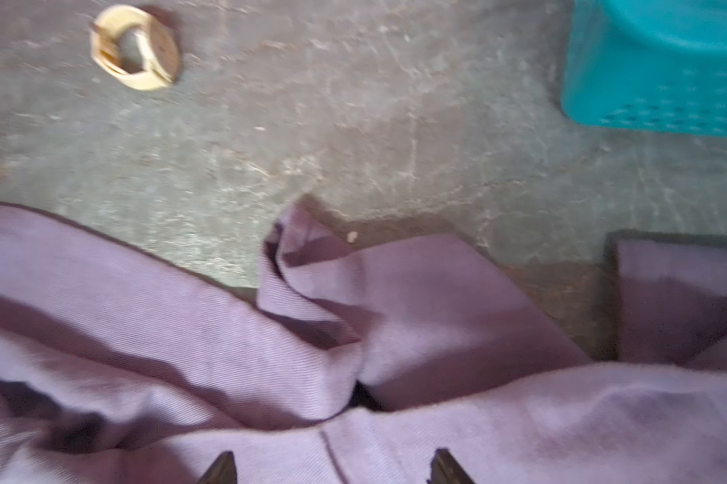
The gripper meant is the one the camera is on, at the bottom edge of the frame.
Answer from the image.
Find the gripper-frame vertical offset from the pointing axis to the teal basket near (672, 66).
Up: 10.1 centimetres

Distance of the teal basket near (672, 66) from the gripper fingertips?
About 18.6 centimetres

